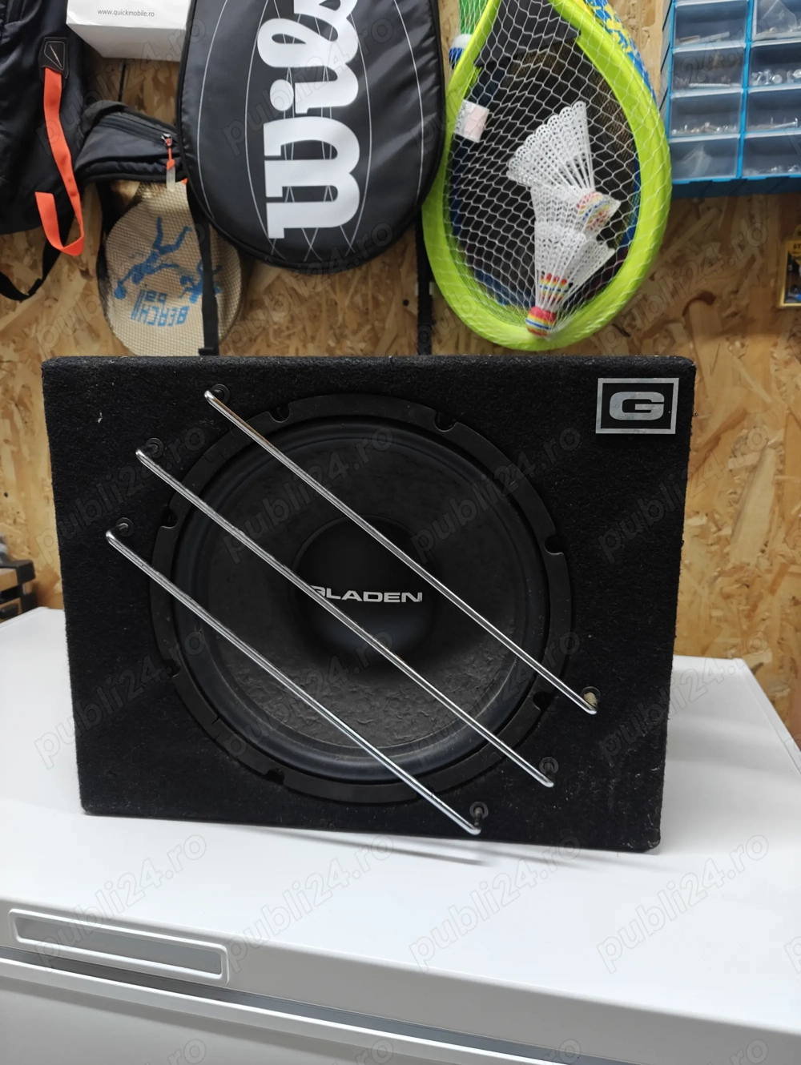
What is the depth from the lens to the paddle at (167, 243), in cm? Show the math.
Edges: (120, 102), (169, 355)
Actual size across the line of sight ≈ 33.5 cm
Size in the image = sqrt((169 - 120)^2 + (355 - 102)^2) = 258 px
Focal length ≈ 740 px
Distance = focal length * actual size / size in the image = 740 * 33.5 / 258 = 96.1 cm
